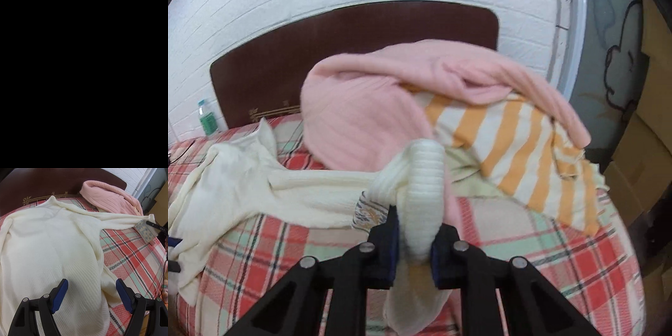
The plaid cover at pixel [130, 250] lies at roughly 23.4 centimetres from the camera.
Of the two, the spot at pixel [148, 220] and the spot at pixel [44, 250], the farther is the spot at pixel [148, 220].
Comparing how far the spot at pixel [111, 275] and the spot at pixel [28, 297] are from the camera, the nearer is the spot at pixel [28, 297].
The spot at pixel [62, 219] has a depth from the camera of 22.2 centimetres.
